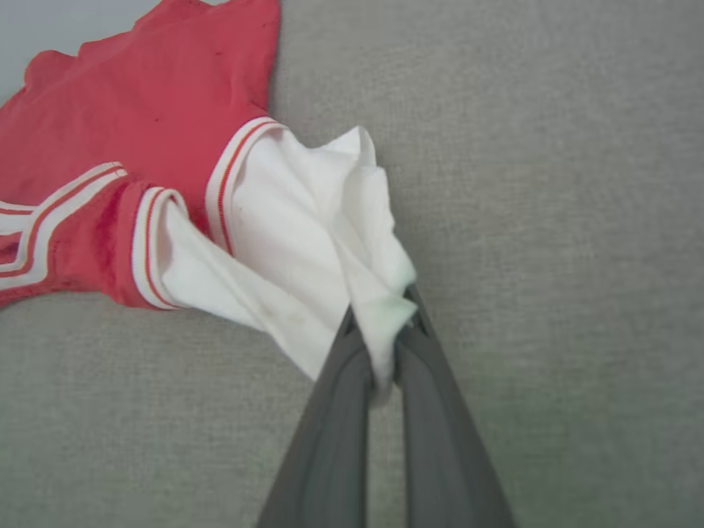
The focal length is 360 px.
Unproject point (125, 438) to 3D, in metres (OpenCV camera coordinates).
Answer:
(-0.100, 0.077, 0.162)

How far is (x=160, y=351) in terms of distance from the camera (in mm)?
171

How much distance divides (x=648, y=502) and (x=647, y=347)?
4.8 cm

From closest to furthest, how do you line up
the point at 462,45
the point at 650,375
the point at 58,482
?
1. the point at 650,375
2. the point at 58,482
3. the point at 462,45

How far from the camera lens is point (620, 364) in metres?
0.113

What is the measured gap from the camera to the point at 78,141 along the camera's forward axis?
0.848 feet

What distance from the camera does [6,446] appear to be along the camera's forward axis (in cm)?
18.2

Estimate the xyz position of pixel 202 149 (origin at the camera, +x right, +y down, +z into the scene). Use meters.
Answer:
(-0.087, -0.067, 0.214)

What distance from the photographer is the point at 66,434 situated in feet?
0.567

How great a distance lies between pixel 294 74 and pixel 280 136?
78 mm

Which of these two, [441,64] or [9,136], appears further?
[9,136]

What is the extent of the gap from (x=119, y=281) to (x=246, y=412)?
87mm

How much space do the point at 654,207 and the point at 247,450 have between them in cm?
18.6

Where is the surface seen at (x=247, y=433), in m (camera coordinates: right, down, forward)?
(-0.042, 0.067, 0.146)

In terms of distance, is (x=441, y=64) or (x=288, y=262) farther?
(x=441, y=64)

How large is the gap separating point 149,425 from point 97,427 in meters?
0.030

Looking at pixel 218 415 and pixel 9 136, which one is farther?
pixel 9 136

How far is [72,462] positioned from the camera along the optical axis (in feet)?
0.546

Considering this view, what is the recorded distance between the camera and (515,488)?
0.364ft

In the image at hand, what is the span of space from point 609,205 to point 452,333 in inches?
3.22

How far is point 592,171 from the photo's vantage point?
0.462 ft

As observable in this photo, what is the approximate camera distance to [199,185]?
0.650 ft

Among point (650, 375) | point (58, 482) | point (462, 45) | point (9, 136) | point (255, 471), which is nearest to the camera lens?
point (650, 375)
